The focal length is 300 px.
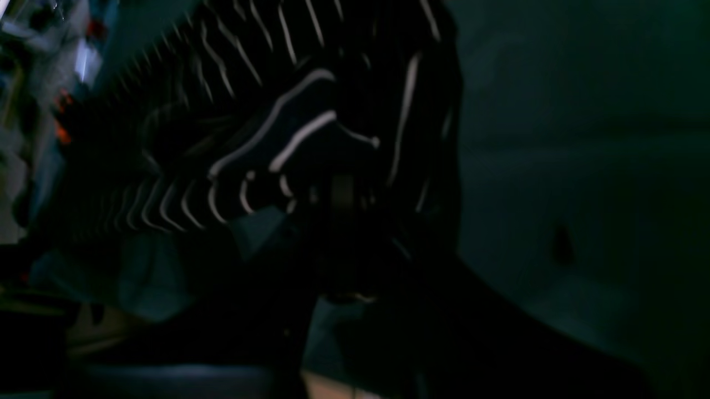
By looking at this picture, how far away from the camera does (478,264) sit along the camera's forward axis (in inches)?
6.90

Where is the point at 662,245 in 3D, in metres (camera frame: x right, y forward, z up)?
(0.142, 0.139, -0.021)

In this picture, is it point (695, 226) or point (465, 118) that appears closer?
point (695, 226)

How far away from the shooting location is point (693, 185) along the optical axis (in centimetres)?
13.6

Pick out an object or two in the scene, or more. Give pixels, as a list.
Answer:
- bunched sleeve (289, 138)

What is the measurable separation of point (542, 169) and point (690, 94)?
70 mm

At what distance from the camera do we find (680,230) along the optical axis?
13.6 centimetres

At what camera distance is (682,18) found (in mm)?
146

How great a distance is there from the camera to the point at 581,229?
6.09 inches

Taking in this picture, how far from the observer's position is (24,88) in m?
0.81

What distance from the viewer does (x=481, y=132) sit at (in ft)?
0.61

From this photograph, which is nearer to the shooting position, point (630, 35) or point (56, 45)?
point (630, 35)

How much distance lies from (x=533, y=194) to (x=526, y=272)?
4.3 centimetres

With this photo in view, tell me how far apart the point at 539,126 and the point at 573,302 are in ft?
0.31

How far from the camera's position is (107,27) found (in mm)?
549

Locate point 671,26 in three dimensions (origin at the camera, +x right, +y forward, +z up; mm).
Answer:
(158, 148, 87)

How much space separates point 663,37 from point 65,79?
3.147 feet
